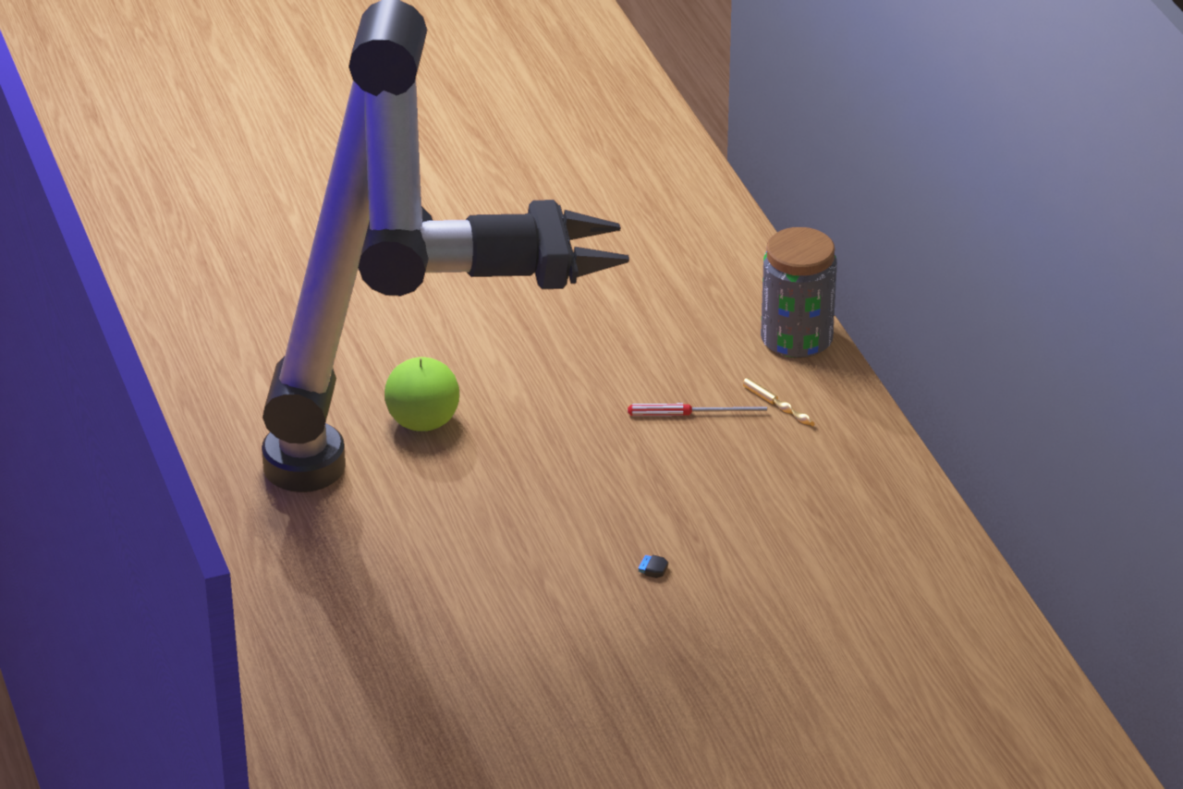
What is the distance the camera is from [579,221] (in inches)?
133.32

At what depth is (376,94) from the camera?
326.6 cm

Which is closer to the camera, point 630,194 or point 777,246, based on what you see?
point 777,246

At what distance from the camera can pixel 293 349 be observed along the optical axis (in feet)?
11.451

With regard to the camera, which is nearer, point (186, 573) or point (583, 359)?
point (186, 573)

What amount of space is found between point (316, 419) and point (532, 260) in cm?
32.6

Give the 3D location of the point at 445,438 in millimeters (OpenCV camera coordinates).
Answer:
(-155, 47, 3648)

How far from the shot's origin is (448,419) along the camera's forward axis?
11.952 feet

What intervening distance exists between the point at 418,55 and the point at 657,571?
0.589 m

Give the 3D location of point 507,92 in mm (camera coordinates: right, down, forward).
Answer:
(-102, -367, 4175)

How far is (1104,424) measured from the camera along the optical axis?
3907mm

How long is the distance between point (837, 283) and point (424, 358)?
1.134m

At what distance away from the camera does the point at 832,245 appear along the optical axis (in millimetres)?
3706

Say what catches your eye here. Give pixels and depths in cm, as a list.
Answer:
- plug (653, 566): 346.9 cm

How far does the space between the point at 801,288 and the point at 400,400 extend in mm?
450

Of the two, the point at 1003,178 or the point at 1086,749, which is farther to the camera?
the point at 1003,178

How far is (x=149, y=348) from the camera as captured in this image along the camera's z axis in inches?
148.52

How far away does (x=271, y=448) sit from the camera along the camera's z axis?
11.744 feet
